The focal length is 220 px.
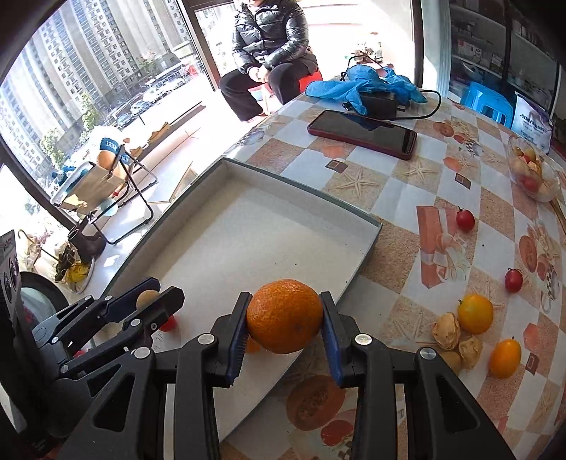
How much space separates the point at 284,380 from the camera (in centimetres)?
15.1

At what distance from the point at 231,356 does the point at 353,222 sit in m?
0.155

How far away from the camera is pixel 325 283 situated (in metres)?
0.182

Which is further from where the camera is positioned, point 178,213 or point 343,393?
point 178,213

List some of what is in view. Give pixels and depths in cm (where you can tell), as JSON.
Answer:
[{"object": "red case", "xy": [360, 132], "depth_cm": 27.3}, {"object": "black charger", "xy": [378, 103], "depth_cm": 27.6}, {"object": "white bag", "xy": [532, 122]}]

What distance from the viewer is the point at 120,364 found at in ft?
0.174

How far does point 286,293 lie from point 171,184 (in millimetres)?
1027

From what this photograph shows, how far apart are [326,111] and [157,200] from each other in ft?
2.888

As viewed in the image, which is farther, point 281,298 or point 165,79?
point 165,79

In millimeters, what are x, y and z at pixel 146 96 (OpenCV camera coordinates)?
(-1267, -1321, 1353)

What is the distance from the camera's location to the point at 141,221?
112.8cm

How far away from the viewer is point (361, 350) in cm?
6.9

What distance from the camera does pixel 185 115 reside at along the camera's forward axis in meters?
1.464

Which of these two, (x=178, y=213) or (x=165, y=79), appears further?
(x=165, y=79)

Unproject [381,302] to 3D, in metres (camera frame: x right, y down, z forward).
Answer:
(0.081, 0.050, 0.166)

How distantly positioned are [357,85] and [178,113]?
6.094ft

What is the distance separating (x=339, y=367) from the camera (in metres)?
0.066

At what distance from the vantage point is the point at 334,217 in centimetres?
20.1
